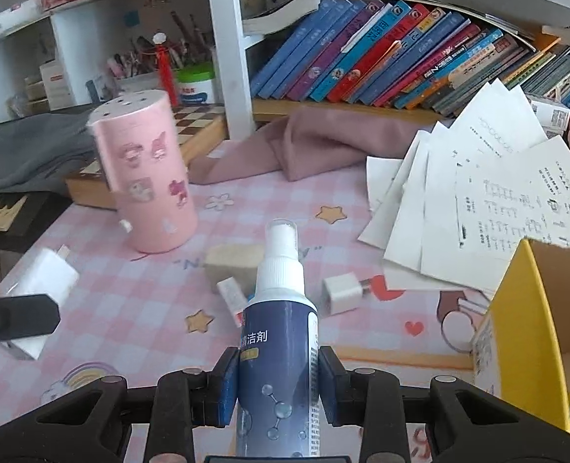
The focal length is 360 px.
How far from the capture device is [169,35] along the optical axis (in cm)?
75.5

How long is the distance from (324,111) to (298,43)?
153mm

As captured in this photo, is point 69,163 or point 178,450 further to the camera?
point 69,163

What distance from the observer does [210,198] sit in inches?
18.78

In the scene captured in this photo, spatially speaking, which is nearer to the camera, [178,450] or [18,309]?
[178,450]

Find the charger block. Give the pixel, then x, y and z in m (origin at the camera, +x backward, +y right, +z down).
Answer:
(48, 279), at (-0.150, -0.112, 0.021)

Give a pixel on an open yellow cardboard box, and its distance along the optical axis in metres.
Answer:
(537, 334), 0.167 metres

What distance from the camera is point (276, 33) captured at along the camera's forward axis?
594 mm

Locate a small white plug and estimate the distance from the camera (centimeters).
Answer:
(343, 294), 30.6 centimeters

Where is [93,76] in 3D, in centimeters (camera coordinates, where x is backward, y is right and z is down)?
(-74.3, -44.7, -37.9)

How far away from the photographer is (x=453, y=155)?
0.46 metres

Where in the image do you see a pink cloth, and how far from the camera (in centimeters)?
(313,141), 52.0 centimeters

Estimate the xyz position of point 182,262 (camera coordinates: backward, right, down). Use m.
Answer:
(-0.385, -0.110, 0.032)

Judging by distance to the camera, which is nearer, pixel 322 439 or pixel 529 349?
pixel 529 349

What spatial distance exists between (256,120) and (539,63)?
1.657 ft

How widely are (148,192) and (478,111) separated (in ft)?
1.48

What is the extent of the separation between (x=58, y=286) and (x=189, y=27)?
77.2cm

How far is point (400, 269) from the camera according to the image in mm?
358

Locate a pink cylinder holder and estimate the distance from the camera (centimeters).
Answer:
(150, 175), 34.2 centimeters

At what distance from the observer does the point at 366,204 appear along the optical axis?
1.474 feet

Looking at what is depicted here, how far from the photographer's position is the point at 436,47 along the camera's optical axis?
511mm

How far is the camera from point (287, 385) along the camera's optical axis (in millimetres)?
115

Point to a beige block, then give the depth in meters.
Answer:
(234, 260), 0.323 meters
